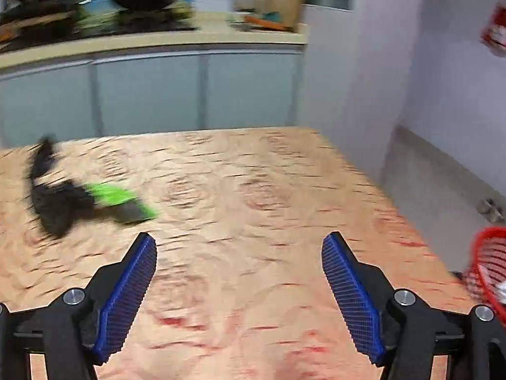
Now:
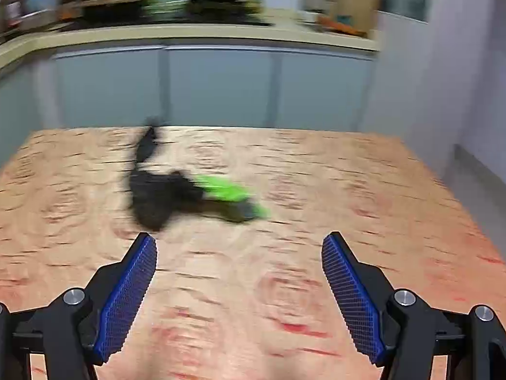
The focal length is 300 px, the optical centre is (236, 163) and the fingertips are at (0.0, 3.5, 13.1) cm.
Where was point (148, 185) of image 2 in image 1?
[44, 196]
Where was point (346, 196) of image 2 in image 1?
[244, 191]
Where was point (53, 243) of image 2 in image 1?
out of view
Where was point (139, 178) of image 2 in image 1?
[37, 190]
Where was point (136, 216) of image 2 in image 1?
[42, 226]
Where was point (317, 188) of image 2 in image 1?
[213, 186]
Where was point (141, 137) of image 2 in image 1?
[36, 154]
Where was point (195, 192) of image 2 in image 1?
[88, 199]
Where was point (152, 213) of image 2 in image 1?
[52, 222]
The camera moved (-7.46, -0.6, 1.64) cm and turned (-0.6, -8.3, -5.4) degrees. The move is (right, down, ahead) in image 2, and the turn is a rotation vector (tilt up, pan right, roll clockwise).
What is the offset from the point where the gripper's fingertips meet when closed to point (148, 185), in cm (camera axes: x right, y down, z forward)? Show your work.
Same point in image 1: (44, 196)
Lens distortion: too large to triangulate
Depth ≈ 25.5 cm
Right of the camera ≈ -7.7 cm
Down from the camera ≈ 1.9 cm
Offset = (right, down, depth) - fingertips = (-7.7, 1.9, 25.5) - (0.0, 3.5, 13.1) = (-7.7, -1.6, 12.4) cm
Would closing now pinch that exact spot? no
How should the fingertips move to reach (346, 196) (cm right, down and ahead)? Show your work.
Same point in image 1: (244, 191)
Lens distortion: too large to triangulate
Depth ≈ 34.2 cm
Right of the camera ≈ 13.2 cm
Down from the camera ≈ 4.0 cm
Offset = (right, down, depth) - fingertips = (13.2, 4.0, 34.2) - (0.0, 3.5, 13.1) = (13.2, 0.5, 21.1) cm
Would closing now pinch that exact spot? no
